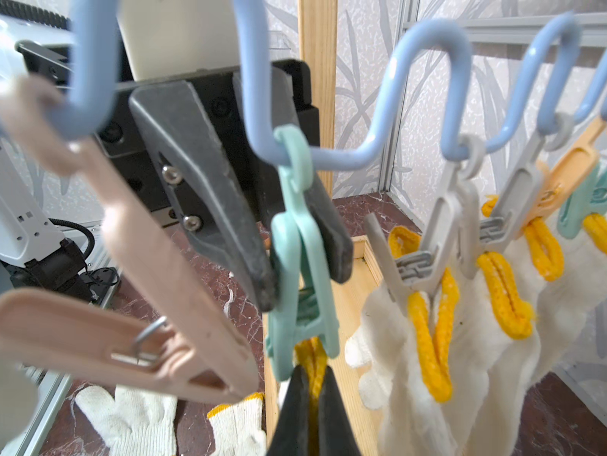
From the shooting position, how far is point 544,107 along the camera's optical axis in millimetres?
95

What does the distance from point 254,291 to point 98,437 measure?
447 mm

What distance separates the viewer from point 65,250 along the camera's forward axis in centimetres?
43.6

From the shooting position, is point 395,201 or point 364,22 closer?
point 364,22

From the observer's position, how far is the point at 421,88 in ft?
2.028

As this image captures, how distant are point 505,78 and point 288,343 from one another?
55.0 centimetres

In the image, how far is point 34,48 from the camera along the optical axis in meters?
0.177

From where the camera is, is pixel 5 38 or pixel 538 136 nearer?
pixel 538 136

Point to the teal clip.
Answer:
(303, 312)

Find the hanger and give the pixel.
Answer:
(365, 152)

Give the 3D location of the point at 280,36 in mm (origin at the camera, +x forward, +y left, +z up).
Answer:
(591, 53, 409)

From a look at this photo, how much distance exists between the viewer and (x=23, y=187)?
0.370 meters

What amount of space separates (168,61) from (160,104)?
0.042m

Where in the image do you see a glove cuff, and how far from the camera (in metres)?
[311, 355], 0.085 metres

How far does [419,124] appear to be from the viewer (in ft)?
2.118

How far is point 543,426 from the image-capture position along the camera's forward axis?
317 millimetres

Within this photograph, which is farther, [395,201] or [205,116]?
[395,201]

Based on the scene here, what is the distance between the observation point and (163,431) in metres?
0.334

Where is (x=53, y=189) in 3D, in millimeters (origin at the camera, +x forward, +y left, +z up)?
(674, 639, 92)

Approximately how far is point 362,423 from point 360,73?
705 mm
